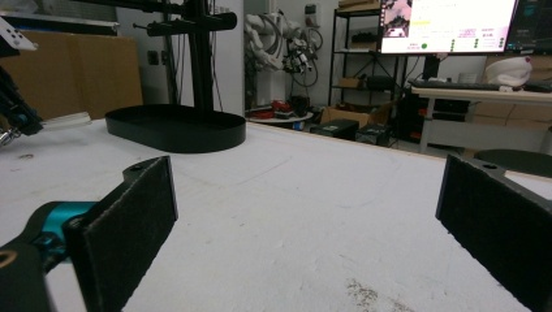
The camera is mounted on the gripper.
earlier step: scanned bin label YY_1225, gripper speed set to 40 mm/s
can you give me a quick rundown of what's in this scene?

a gripper with two black padded fingers is open over a mostly bare white table, with a black oval tray off to the left. behind it is a cluttered lab-like room with a pale robot arm, dark shelving and a bright monitor above another desk. there's also a big brown cardboard panel or box at the left.

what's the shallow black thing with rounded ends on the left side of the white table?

it looks like a black oval tray with a raised rim.

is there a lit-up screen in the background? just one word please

yes

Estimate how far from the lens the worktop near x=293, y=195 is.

287 millimetres

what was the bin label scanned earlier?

it was YY_1225

